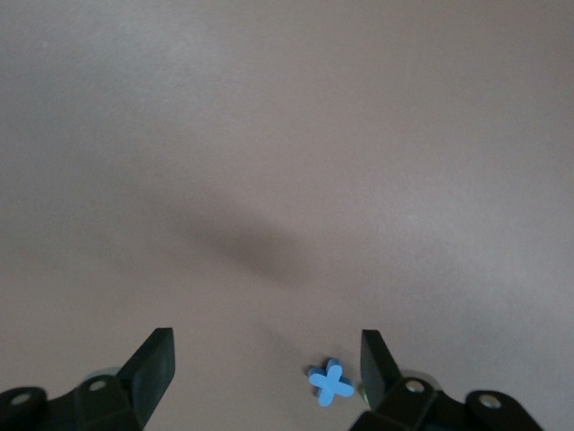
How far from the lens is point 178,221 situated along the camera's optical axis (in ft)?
0.723

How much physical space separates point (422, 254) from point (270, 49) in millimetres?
155

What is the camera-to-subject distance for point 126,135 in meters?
0.214

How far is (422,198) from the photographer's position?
22.0 cm

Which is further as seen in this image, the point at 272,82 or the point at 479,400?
the point at 272,82

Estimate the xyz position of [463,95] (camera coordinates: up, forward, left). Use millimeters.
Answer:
(72, 212, -106)

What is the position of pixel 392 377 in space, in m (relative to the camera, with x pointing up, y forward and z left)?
(-0.053, 0.115, -0.035)

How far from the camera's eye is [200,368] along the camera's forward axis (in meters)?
0.232

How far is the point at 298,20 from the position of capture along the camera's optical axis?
0.677ft

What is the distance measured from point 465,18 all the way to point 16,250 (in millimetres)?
306

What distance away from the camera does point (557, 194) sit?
0.220 m

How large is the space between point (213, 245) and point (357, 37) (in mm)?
152

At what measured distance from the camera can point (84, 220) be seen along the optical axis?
0.220m

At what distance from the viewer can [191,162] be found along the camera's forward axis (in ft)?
0.708

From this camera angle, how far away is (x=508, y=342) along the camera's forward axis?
0.232 metres

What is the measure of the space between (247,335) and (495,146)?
0.195 meters

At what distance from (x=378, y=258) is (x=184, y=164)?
0.134 metres

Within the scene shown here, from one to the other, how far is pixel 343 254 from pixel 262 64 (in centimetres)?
12.4

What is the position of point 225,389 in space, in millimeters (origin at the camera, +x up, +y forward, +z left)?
(-115, 234, 41)

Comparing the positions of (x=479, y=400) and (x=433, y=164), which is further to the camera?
(x=433, y=164)

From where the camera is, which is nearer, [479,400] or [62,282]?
[479,400]
